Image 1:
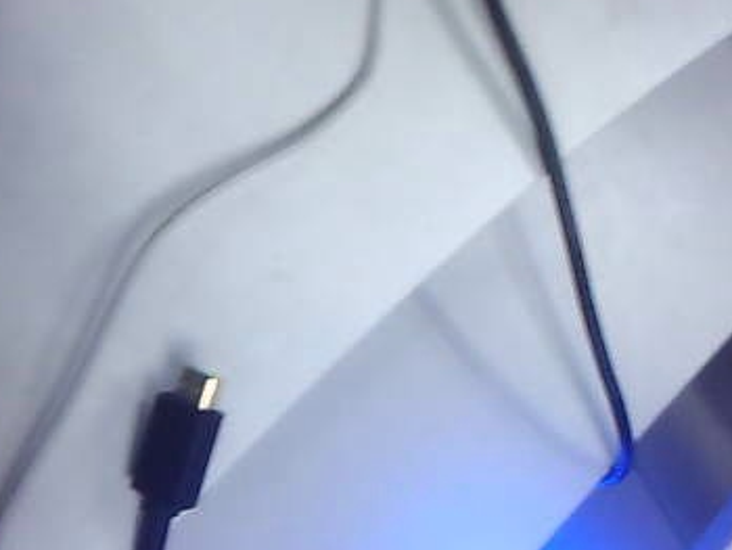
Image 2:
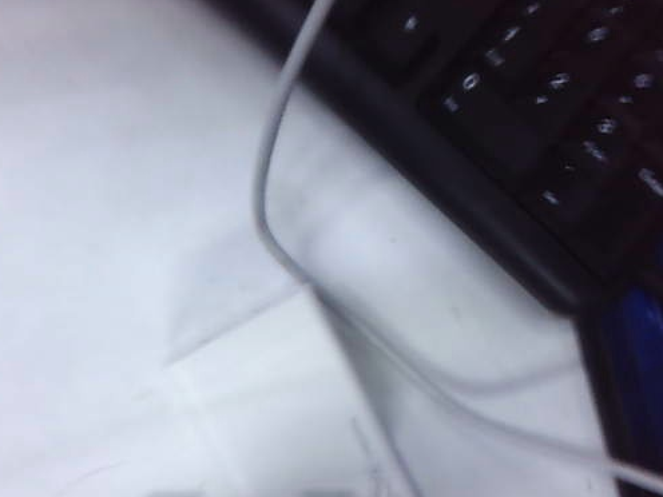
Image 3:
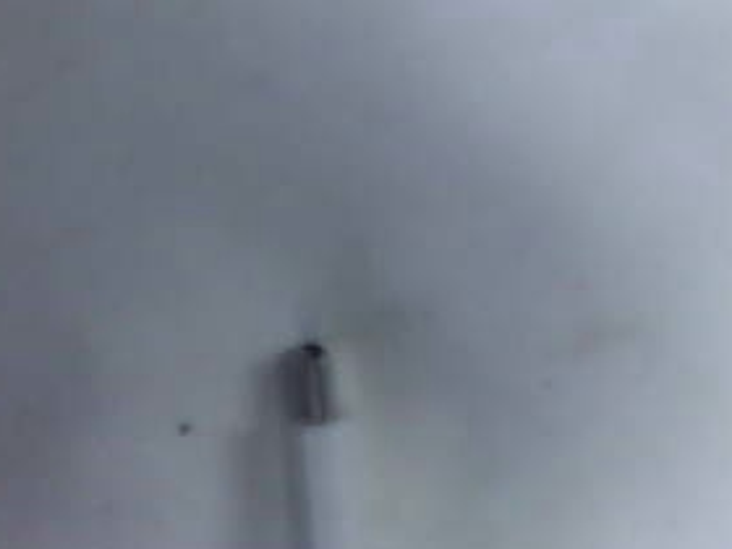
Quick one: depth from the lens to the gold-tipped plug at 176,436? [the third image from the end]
275mm
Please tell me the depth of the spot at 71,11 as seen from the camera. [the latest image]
114mm
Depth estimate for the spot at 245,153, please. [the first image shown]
307mm
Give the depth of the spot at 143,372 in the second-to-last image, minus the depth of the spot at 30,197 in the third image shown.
61mm
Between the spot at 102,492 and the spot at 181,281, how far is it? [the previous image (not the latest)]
65mm
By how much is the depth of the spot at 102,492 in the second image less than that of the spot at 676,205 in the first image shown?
287mm
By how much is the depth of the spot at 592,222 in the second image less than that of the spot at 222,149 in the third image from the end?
121mm
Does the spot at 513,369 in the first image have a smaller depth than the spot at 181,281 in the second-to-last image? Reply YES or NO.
NO
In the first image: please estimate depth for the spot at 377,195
327mm
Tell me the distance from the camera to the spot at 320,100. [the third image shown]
117mm
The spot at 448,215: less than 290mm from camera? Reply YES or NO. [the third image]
YES
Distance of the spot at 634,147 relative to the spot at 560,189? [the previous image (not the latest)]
28mm
